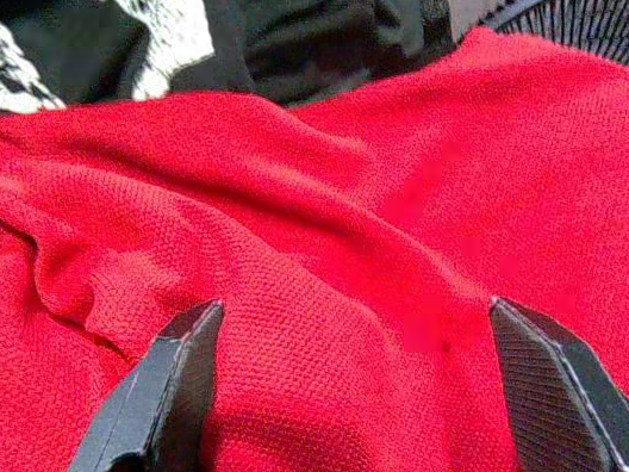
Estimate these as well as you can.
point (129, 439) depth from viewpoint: 6.4 cm
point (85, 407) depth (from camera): 9.3 cm
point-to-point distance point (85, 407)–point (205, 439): 2.7 cm
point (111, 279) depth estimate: 10.3 cm
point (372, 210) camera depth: 14.4 cm
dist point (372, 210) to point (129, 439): 9.7 cm
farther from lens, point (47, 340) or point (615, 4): point (615, 4)
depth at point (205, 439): 8.5 cm
